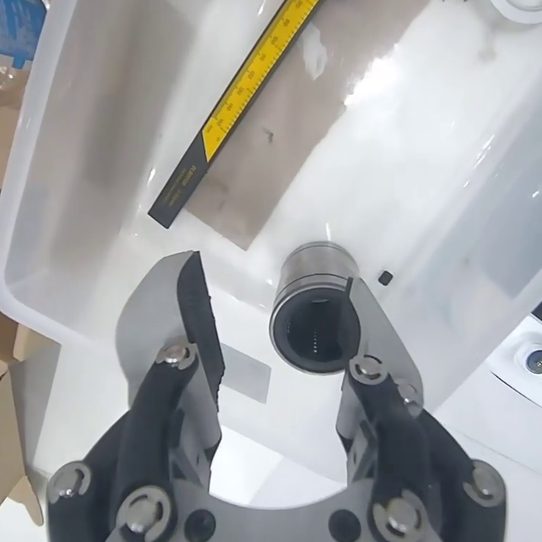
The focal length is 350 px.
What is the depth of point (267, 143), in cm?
20.1
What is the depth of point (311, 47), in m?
0.181
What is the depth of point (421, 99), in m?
0.184
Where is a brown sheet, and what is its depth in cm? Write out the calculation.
Position in the image: (360, 25)
Endpoints: (301, 35), (359, 78)
Size in the image = sqrt((359 - 301)^2 + (78 - 35)^2) = 72 px
Physical size ≈ 3.9 cm
Depth = focal length * physical size / size in the image = 350 * 3.9 / 72 = 19.0 cm
